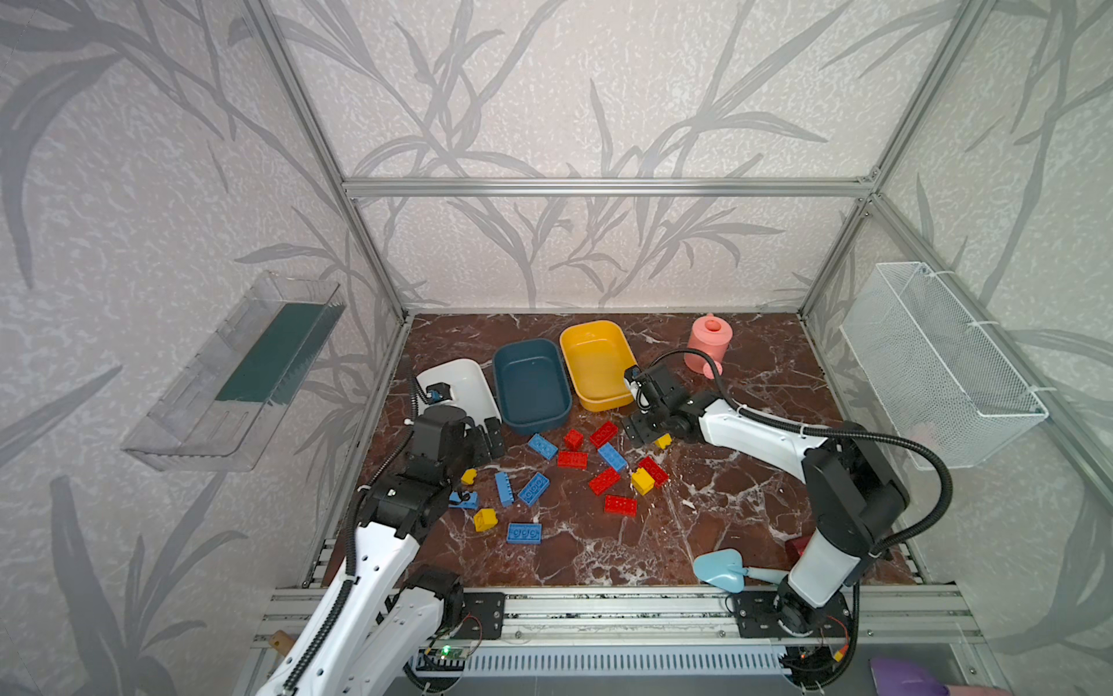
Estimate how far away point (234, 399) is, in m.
0.653
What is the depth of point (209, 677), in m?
0.644
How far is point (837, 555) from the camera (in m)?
0.526
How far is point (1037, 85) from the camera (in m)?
0.642
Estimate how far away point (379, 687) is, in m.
0.507
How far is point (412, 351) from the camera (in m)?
1.156
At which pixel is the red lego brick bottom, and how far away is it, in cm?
(619, 506), 86.1 cm
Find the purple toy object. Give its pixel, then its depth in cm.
(891, 677), 68.4 cm
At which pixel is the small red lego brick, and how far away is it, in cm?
(574, 438), 93.8 cm
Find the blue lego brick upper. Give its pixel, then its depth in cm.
(539, 443), 96.2 cm
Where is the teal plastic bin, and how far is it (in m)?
(530, 376), 1.112 m
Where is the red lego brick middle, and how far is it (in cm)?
(603, 481), 89.1 cm
